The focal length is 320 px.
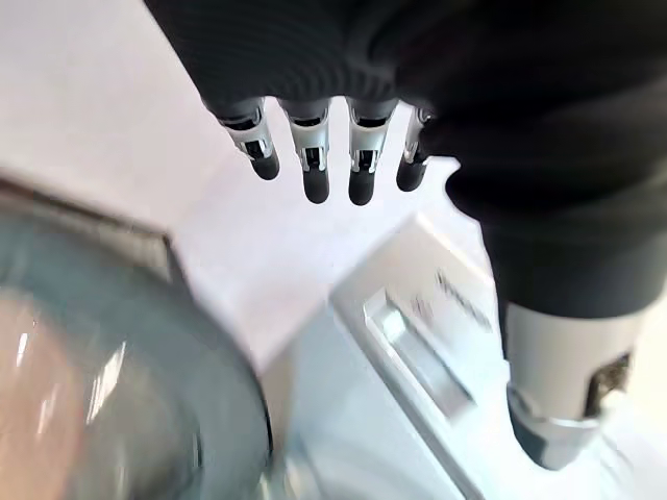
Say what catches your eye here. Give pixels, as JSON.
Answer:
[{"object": "round glass-fronted washer door", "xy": [115, 376]}]

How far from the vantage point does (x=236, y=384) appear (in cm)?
22.2

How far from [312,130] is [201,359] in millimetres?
151

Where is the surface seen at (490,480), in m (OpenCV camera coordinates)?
(0.109, 0.154, 0.237)

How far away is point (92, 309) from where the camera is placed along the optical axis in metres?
0.168

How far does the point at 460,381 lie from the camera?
26.4 cm

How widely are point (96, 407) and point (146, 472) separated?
61 mm

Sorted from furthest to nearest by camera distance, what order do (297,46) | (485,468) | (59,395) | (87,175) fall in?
(87,175), (485,468), (59,395), (297,46)

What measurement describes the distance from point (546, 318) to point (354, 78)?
0.067m

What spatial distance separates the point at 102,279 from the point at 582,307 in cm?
20.0

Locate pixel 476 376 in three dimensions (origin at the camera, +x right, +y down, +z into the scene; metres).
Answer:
(0.109, 0.086, 0.260)

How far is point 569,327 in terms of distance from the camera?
0.218 feet

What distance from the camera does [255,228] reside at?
100.2 centimetres

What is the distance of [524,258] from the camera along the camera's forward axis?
65 mm

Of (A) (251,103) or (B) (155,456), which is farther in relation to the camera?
(B) (155,456)

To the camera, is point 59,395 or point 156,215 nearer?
point 59,395

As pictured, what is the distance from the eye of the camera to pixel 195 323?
0.663 ft

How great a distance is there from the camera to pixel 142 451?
0.214 m
